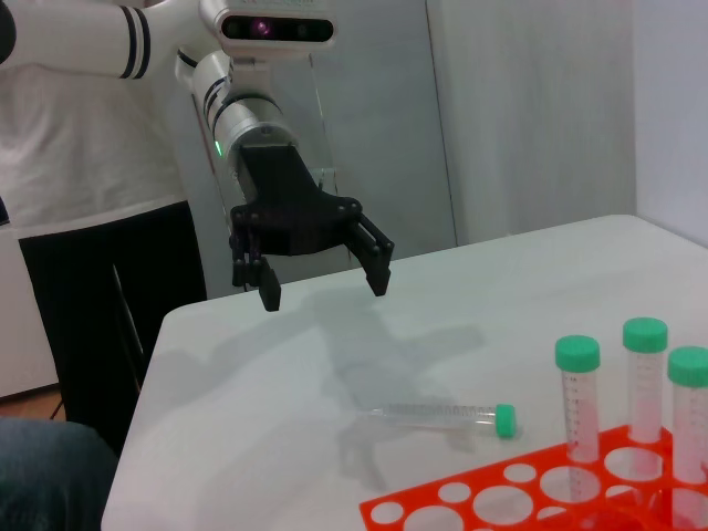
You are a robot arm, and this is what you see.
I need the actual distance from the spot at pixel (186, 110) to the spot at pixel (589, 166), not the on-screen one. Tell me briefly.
distance from the spot at pixel (186, 110) to the spot at pixel (589, 166) is roughly 58.2 inches

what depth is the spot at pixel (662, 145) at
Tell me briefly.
The camera is separated from the spot at pixel (662, 145) by 33.6 inches.

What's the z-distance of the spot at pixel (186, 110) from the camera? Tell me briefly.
The camera sees the spot at pixel (186, 110) at a depth of 90.4 inches.

